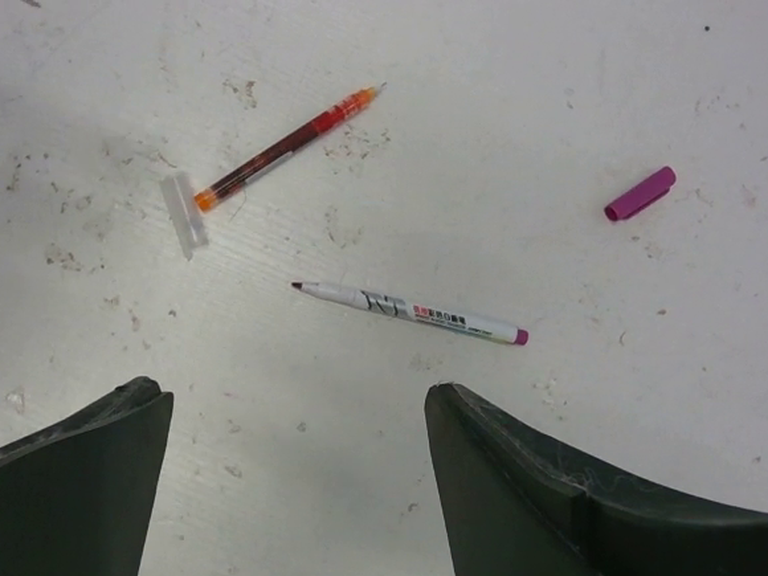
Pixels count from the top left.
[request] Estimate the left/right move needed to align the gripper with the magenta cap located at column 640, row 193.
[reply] right 19.3 centimetres
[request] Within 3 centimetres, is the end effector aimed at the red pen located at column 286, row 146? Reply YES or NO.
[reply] NO
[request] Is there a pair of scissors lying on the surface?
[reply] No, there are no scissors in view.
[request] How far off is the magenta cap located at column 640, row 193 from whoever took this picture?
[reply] 32.5 centimetres
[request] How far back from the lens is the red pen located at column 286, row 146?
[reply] 31.0 centimetres
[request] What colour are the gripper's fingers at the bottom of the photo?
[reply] Dark grey or black
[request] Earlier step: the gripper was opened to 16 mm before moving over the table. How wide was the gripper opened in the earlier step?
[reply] The gripper was opened to 16 mm.
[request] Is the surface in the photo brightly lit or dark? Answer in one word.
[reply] Bright
